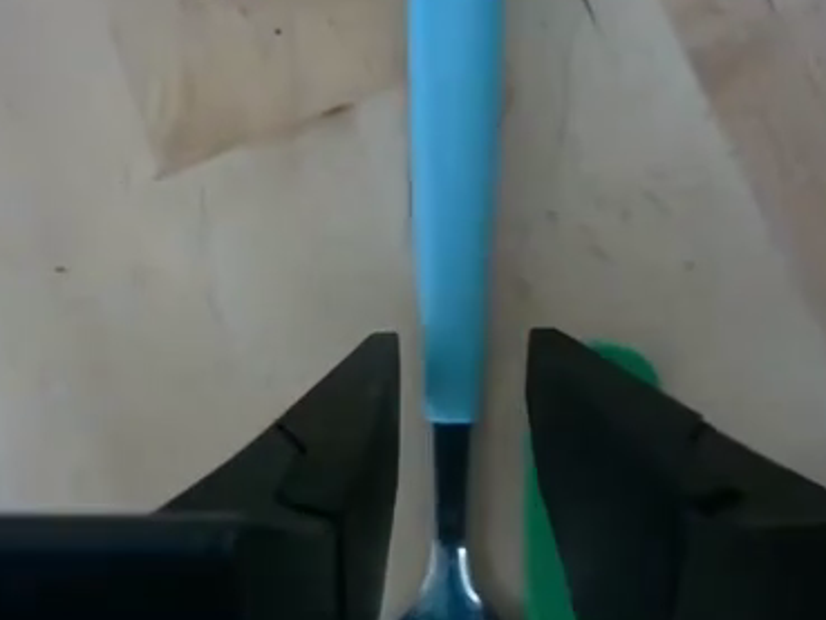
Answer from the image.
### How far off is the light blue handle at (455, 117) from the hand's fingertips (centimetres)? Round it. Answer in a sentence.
The light blue handle at (455, 117) is located 4 cm from the end effector's fingertips.

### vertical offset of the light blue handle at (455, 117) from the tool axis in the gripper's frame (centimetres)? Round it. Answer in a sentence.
The up/down move of the end effector in its own frame that lines it up with the light blue handle at (455, 117) is 3 cm up.

